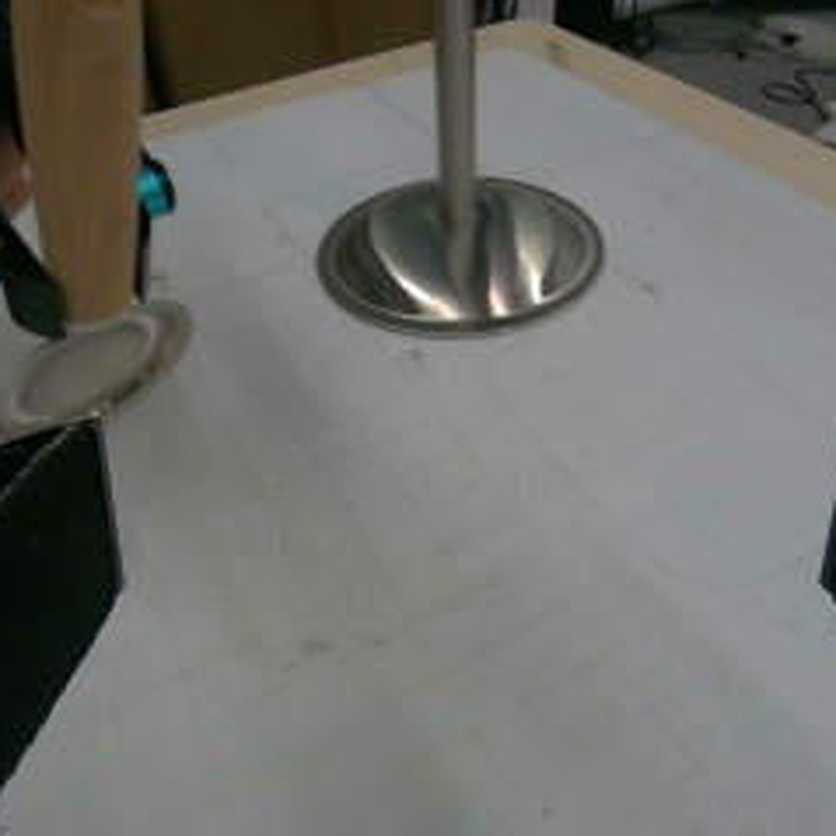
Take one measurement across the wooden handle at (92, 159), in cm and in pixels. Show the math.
Real span ≈ 2.2 cm
Opposite edges: (29, 159), (138, 159)
Span in pixels = 138 - 29 = 109 px
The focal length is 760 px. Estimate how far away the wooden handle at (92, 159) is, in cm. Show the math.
Depth = focal length × real span / span in pixels = 760 × 2.2 / 109 = 15.3 cm
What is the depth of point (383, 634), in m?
0.243
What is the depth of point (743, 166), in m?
0.441
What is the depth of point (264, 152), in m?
0.501
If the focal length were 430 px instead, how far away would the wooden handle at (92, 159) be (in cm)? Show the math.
Depth = focal length × real span / span in pixels = 430 × 2.2 / 109 = 8.7 cm
